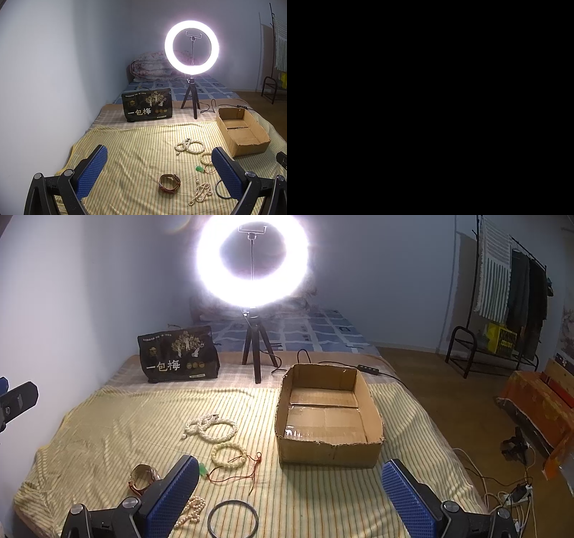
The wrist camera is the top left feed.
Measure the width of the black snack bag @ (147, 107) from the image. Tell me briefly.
14.3 centimetres, roughly.

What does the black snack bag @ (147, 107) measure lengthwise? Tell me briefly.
Roughly 23.8 centimetres.

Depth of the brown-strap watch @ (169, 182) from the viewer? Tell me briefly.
Roughly 31.5 centimetres.

